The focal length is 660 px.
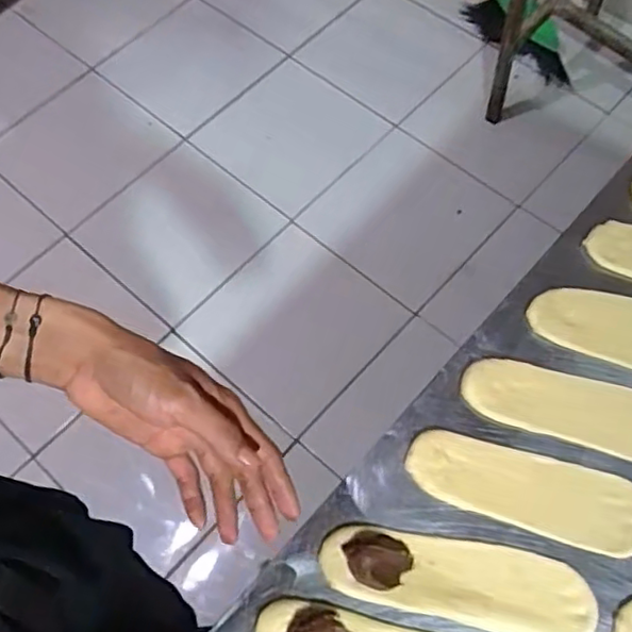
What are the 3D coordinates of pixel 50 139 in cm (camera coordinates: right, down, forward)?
(-77.3, -51.1, 199.9)

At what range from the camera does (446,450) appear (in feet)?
1.784

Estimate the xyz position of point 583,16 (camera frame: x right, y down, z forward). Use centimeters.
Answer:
(68.8, -76.7, 168.8)

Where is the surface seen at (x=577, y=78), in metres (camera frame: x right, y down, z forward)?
(0.788, -0.714, 1.972)

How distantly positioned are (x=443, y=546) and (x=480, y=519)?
39 millimetres

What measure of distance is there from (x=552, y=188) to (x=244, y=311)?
87.3 cm

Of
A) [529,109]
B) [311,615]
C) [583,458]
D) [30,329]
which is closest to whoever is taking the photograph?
[30,329]

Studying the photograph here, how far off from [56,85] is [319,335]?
1.122m

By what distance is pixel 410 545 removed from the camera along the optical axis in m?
0.509

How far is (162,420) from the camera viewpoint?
415 millimetres

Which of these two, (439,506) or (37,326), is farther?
(439,506)

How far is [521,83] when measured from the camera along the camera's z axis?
192.1 cm

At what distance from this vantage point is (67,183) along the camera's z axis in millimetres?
1964

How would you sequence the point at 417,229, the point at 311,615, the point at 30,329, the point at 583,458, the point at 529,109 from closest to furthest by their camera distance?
the point at 30,329 → the point at 311,615 → the point at 583,458 → the point at 417,229 → the point at 529,109

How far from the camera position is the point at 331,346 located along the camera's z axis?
1668mm

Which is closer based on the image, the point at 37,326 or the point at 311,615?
the point at 37,326

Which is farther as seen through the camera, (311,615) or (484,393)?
(484,393)

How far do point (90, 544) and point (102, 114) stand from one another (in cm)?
168.2

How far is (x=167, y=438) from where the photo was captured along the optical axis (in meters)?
0.463

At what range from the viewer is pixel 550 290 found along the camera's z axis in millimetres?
603

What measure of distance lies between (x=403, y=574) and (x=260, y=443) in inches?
6.45

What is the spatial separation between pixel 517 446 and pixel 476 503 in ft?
0.209

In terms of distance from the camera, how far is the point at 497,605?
48.4 centimetres
